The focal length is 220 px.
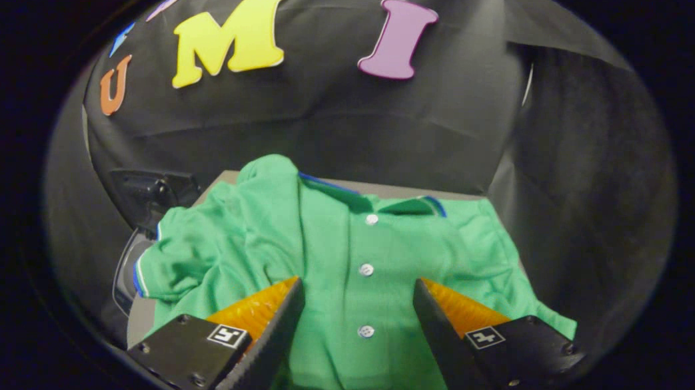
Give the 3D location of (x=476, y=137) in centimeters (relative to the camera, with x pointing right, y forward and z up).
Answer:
(33.3, 46.8, 17.7)

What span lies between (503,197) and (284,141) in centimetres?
64.9

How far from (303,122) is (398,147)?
25.9 cm

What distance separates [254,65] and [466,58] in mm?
511

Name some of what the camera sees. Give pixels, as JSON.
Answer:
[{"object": "grey tabletop", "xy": [142, 309]}, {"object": "green polo shirt", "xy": [330, 259]}]

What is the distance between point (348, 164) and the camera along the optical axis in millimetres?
598

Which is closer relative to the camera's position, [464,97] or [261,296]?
[261,296]

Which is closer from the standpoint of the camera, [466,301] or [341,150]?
[466,301]

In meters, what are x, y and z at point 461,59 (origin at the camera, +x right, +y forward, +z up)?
(0.258, 0.349, 0.374)

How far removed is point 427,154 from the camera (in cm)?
53.2

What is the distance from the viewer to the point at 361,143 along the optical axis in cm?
55.4

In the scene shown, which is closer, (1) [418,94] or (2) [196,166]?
(1) [418,94]

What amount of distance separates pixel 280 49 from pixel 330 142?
326 millimetres

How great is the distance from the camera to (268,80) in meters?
0.43

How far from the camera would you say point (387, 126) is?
1.692ft

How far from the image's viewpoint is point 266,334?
0.07m

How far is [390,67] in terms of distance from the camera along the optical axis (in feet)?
1.33

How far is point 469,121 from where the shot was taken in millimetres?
449
